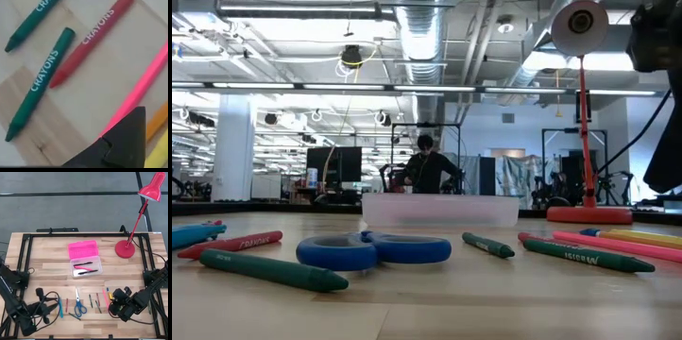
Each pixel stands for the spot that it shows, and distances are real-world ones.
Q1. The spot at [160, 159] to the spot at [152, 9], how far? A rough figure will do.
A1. It's about 102 mm.

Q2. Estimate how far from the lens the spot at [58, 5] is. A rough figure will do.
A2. Estimated at 200 mm.

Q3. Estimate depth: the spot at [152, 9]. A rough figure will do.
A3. 170 mm from the camera.

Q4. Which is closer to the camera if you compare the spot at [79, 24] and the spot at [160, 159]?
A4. It's the spot at [160, 159].

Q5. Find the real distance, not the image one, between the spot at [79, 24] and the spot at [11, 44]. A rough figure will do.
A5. Around 52 mm, point to point.

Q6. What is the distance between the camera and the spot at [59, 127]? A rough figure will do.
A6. About 175 mm.

